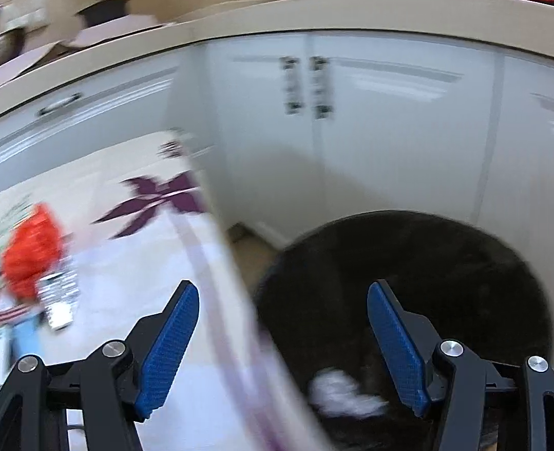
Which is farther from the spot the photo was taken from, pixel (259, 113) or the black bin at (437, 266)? It would be pixel (259, 113).
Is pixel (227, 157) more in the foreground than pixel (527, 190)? Nope.
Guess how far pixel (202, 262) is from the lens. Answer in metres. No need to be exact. The camera is 0.21 m from pixel (202, 262).
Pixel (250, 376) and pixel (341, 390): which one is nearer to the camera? Looks like pixel (250, 376).
